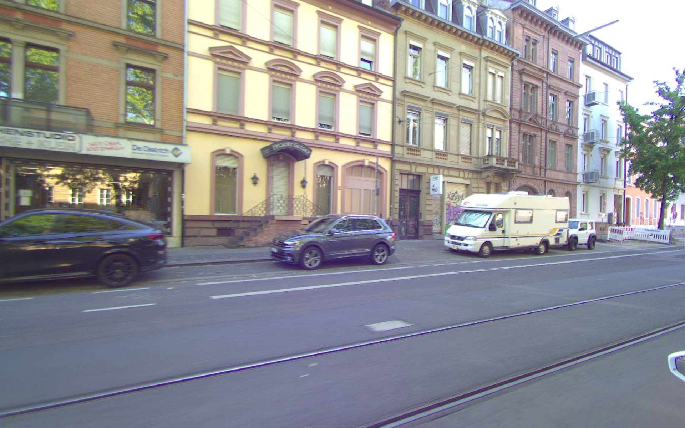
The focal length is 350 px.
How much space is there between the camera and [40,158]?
480 inches

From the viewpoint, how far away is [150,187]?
616 inches

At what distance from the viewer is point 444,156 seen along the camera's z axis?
22.4 m

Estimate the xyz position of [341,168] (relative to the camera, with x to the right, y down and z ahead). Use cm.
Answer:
(-16, -248, 1862)

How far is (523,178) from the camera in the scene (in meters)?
26.9

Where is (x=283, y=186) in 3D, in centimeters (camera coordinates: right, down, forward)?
(-302, -140, 1714)

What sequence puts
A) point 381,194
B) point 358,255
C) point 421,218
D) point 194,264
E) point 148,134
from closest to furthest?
point 194,264
point 358,255
point 148,134
point 381,194
point 421,218

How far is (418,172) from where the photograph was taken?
21650 mm

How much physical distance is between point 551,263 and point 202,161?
556 inches

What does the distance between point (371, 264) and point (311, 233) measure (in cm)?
250

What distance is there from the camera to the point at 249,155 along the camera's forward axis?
631 inches

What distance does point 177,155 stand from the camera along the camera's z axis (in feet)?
42.0

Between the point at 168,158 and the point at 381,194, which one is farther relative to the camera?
the point at 381,194

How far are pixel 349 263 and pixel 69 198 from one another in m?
14.7

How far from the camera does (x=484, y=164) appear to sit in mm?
23368

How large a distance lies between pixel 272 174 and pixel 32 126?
339 inches

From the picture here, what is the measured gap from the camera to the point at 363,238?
11.9m

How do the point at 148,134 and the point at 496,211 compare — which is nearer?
the point at 148,134

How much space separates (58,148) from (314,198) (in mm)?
10481

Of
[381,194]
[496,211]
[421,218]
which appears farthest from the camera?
[421,218]

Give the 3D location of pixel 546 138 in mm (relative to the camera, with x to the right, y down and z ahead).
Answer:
(16699, -6203, 29074)

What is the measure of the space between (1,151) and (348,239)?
11.8 m

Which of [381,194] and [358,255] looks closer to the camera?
[358,255]
